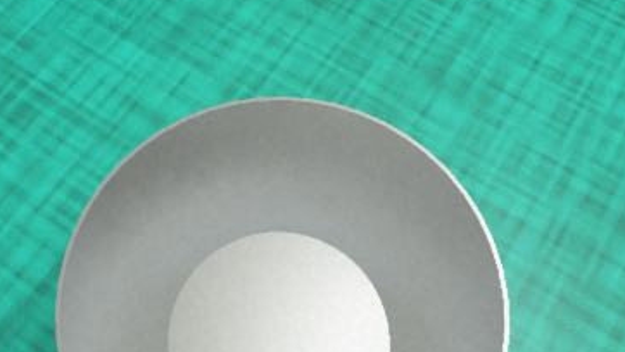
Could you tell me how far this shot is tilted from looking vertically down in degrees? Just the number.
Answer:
25
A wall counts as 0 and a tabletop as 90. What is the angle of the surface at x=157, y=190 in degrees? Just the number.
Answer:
23
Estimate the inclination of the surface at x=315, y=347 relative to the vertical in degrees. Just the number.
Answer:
90
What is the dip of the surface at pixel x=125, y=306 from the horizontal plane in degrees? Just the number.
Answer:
67
